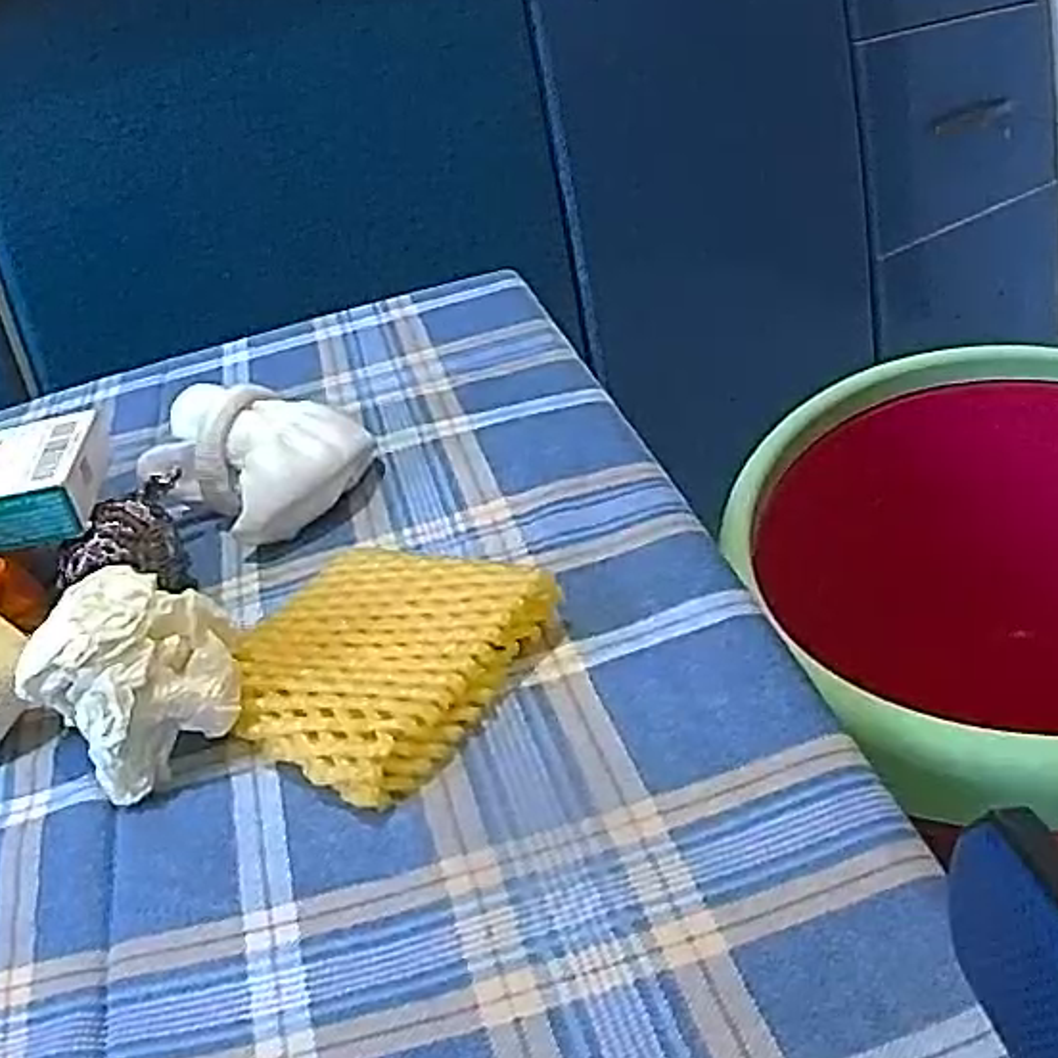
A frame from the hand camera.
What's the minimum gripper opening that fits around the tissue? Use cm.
5.1 centimetres
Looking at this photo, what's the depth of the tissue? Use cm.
29.0 centimetres
